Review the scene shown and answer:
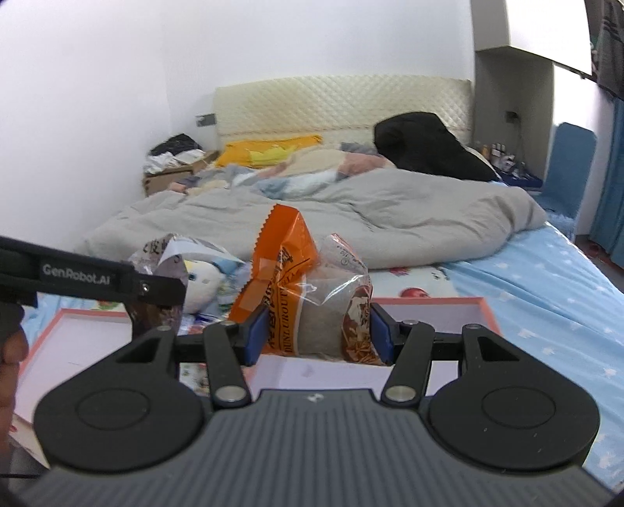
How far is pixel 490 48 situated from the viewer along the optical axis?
1.267 m

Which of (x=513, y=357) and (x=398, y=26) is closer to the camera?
(x=513, y=357)

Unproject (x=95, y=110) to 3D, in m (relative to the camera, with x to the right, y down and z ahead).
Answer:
(-1.276, -0.752, 1.177)

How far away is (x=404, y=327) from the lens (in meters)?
0.096

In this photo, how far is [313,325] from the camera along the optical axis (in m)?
0.128

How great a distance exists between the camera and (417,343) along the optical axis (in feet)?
0.261

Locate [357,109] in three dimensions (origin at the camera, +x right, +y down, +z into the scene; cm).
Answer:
(26.7, -87.4, 177.0)

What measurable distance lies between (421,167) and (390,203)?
37.2 centimetres

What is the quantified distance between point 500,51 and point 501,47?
10.9 centimetres

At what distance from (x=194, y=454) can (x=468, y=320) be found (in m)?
0.482

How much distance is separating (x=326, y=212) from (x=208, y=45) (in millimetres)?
1812

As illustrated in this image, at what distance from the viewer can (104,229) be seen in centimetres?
77.6

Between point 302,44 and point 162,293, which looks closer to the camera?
point 162,293

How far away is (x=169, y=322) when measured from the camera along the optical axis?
0.166 meters

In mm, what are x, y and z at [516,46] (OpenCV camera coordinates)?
(1123, -1094, 1052)

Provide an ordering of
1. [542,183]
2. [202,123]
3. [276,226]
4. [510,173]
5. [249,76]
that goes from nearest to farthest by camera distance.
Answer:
[276,226] → [542,183] → [510,173] → [249,76] → [202,123]

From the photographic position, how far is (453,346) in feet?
0.270

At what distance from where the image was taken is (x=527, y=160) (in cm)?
158.1

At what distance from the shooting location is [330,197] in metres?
0.944

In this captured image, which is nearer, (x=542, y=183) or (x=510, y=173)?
(x=542, y=183)

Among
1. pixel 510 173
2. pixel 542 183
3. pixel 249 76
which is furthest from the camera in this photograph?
pixel 249 76

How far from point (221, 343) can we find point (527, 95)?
2239mm

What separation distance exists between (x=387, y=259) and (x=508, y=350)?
614 mm
